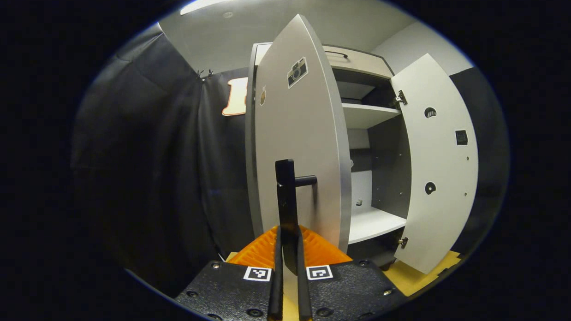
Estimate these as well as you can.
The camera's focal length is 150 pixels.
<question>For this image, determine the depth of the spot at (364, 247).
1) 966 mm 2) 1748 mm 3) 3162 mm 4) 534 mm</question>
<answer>4) 534 mm</answer>
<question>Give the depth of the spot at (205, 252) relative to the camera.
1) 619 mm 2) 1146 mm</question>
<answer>1) 619 mm</answer>
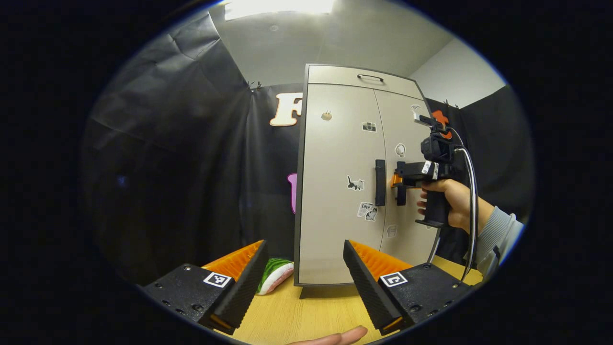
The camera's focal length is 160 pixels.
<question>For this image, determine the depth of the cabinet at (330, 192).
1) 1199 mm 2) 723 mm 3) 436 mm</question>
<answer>3) 436 mm</answer>
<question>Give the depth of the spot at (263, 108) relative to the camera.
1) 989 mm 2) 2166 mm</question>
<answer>1) 989 mm</answer>
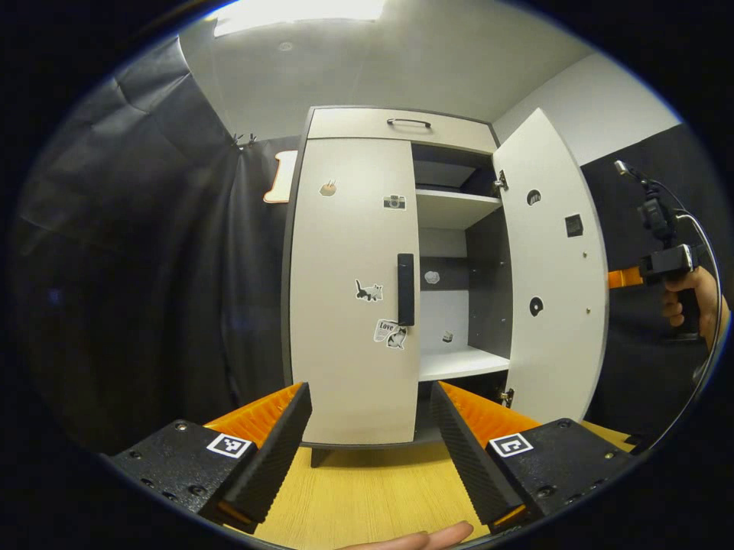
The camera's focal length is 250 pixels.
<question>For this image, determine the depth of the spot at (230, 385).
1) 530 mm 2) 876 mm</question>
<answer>2) 876 mm</answer>
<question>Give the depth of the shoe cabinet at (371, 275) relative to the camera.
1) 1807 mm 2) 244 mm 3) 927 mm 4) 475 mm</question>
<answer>4) 475 mm</answer>
